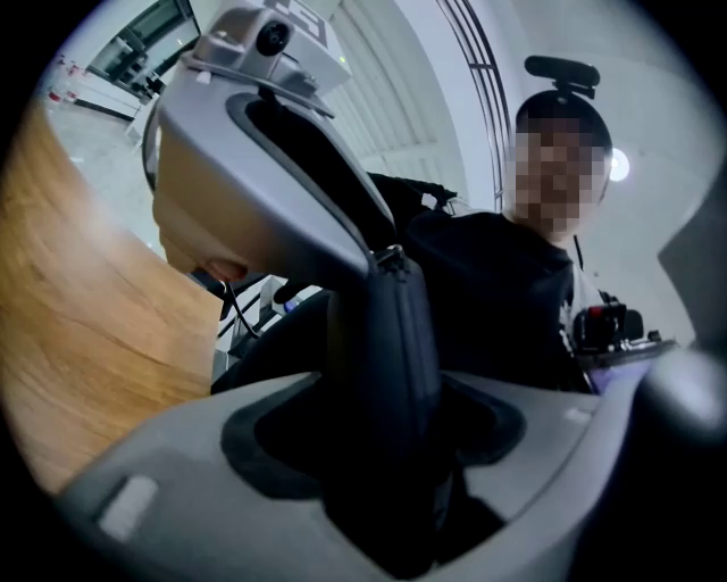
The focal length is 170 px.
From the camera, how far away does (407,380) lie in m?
0.082

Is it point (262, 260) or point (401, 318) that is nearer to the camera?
point (262, 260)

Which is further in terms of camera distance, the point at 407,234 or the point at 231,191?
the point at 407,234

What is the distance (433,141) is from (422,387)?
188.1cm

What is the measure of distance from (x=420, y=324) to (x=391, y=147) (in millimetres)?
2291

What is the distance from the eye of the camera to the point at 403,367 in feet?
0.274

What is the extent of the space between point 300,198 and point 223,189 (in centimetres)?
2.1

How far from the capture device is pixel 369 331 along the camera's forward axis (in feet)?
0.303

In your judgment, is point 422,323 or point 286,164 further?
point 422,323

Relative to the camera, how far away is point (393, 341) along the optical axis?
89 millimetres

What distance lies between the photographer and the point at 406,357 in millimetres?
85

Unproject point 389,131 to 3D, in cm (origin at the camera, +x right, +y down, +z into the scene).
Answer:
(19.4, -173.8, 147.8)

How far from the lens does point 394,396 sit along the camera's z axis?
8.0cm

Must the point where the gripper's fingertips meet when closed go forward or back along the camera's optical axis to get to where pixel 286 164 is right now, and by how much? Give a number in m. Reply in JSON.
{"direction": "back", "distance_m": 0.067}

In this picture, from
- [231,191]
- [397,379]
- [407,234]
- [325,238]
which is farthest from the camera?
[407,234]

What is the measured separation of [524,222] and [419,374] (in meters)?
0.246

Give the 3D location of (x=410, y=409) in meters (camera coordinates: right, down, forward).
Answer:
(0.020, 0.062, 0.077)

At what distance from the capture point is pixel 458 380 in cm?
9.0

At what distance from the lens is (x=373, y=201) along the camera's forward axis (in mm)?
75

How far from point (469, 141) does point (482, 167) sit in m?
0.234

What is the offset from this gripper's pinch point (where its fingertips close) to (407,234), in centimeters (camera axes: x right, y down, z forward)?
(3.4, -11.8, 8.2)

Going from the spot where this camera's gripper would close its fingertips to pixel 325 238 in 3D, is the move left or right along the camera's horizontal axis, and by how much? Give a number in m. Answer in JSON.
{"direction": "left", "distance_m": 0.023}

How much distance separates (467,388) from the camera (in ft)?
0.256

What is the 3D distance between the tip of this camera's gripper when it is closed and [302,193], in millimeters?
108

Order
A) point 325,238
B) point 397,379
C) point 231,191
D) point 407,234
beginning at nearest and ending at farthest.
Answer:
point 231,191 → point 325,238 → point 397,379 → point 407,234

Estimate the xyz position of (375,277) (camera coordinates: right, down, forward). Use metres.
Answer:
(0.002, -0.007, 0.099)

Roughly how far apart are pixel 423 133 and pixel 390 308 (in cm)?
190.2
